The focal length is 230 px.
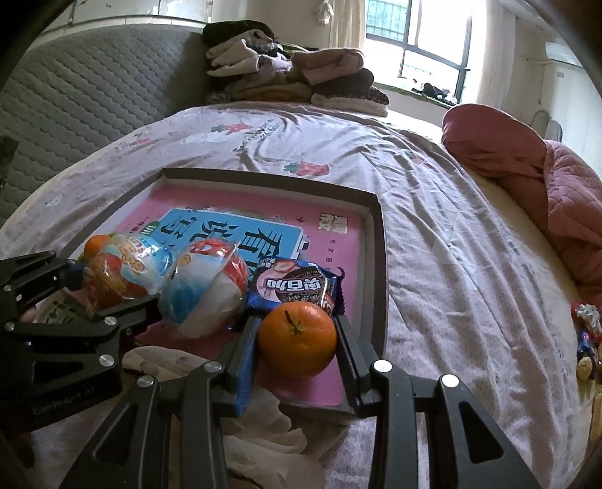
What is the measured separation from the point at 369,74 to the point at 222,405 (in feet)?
4.105

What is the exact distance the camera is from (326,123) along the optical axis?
1.827 ft

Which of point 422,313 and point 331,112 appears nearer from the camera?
point 422,313

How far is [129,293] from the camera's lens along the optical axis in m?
0.111

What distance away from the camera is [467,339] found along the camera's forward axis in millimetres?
142

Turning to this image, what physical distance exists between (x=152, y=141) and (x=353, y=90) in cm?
91.3

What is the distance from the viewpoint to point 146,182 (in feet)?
0.839

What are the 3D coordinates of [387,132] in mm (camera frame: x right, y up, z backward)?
(252, 370, -546)

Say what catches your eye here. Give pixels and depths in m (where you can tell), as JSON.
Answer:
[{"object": "green stem", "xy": [299, 327], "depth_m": 0.096}, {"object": "crumpled pale cloth", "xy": [264, 421], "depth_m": 0.082}, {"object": "pink quilt", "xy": [556, 189]}]

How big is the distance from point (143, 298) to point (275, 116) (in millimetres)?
668

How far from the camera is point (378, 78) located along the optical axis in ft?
6.701

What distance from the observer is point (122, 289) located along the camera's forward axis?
109mm

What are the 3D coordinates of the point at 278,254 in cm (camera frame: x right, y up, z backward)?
(-1.7, 0.7, -20.2)

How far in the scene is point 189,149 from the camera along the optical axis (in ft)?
1.276

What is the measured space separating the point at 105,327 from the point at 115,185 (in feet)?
1.156

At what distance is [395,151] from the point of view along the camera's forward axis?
43.9 centimetres

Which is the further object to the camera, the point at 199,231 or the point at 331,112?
the point at 331,112

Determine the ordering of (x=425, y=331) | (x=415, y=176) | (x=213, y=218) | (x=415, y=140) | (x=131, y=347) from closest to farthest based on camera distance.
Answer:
(x=131, y=347)
(x=425, y=331)
(x=213, y=218)
(x=415, y=176)
(x=415, y=140)
